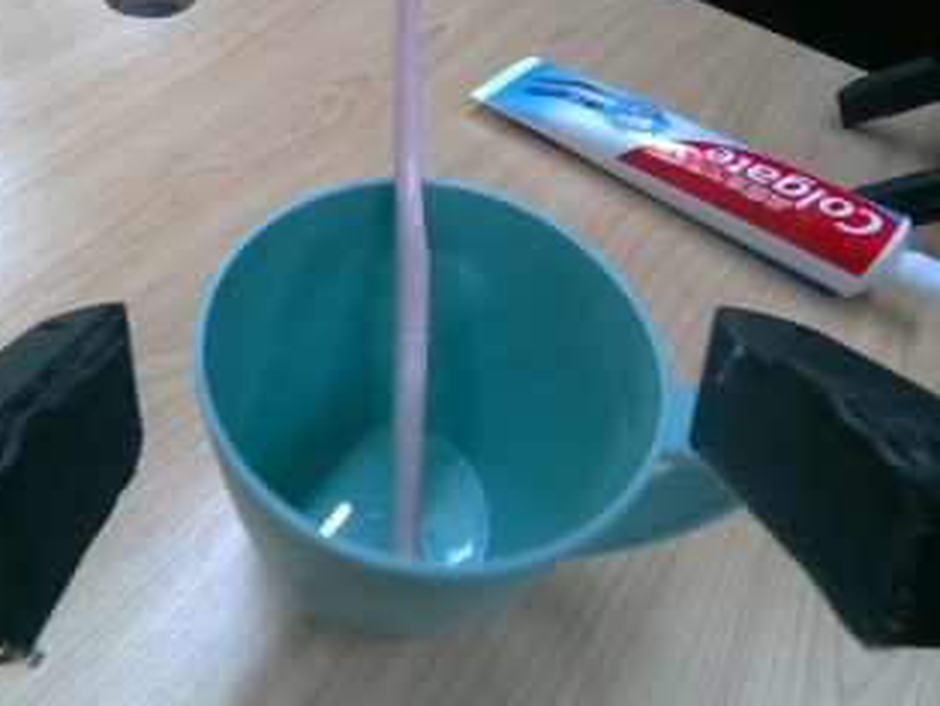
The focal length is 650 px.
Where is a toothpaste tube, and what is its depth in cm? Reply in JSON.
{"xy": [833, 235], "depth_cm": 25.9}
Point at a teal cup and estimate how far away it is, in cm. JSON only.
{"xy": [569, 476], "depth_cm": 15.8}
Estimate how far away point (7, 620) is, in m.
0.067
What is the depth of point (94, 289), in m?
0.241
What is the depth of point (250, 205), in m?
0.274
